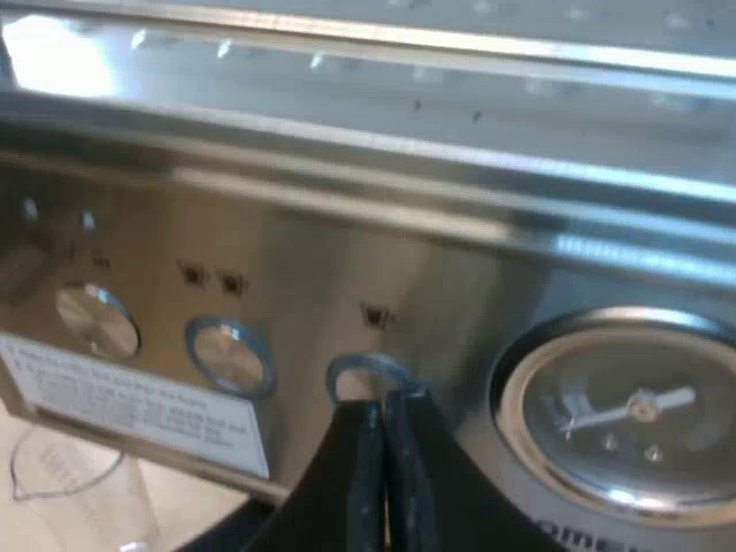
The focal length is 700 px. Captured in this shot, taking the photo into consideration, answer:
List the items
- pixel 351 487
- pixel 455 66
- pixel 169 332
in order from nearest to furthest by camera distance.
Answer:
1. pixel 351 487
2. pixel 455 66
3. pixel 169 332

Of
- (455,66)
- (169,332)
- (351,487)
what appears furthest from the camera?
(169,332)

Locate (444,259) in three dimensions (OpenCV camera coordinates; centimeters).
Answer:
(1.0, -0.4, 10.2)

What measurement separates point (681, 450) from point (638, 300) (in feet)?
0.105

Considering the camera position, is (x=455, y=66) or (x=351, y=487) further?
(x=455, y=66)

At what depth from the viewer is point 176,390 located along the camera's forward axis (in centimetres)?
14.9

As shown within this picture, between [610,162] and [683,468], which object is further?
[683,468]

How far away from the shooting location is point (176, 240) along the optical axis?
0.121 m

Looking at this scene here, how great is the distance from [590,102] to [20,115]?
9.0 cm

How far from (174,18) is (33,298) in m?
0.067

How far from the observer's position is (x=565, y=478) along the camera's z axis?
12.2cm

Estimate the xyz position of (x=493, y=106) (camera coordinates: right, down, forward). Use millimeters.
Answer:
(16, -26, 100)

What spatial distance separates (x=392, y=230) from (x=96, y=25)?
0.221ft

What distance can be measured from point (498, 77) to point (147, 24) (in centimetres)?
6.1

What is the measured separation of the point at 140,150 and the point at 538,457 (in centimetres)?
8.3

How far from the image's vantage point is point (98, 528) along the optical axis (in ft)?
1.065

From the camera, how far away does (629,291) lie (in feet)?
0.310

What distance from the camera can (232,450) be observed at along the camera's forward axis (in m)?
0.155

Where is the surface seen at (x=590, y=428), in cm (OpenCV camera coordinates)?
(3.5, 2.3, 11.6)

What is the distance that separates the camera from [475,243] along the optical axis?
0.324 ft

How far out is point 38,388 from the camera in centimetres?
17.1

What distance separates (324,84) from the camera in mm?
108

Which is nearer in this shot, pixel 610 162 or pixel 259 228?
pixel 610 162
